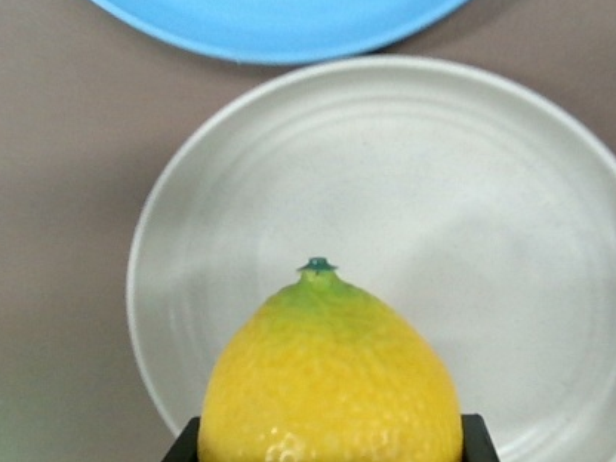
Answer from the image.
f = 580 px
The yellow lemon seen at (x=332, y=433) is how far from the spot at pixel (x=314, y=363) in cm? 1.5 cm
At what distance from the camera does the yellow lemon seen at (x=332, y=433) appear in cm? The camera is 11.5 cm from the yellow lemon seen at (x=332, y=433).
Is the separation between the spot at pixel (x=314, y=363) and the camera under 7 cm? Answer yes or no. No.
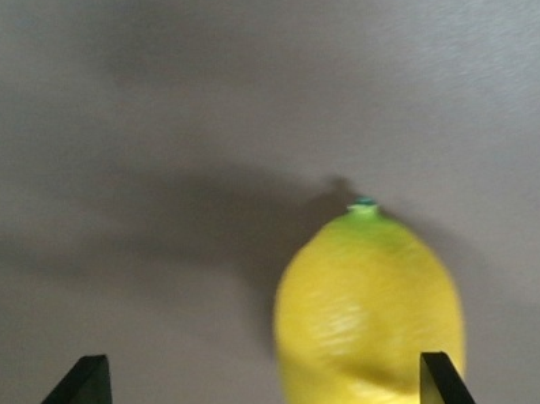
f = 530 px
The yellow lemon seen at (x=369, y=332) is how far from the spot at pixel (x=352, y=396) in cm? 1.9 cm
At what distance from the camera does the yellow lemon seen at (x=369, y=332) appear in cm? The camera is 14.9 cm from the yellow lemon seen at (x=369, y=332).
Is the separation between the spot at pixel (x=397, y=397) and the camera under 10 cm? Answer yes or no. No.
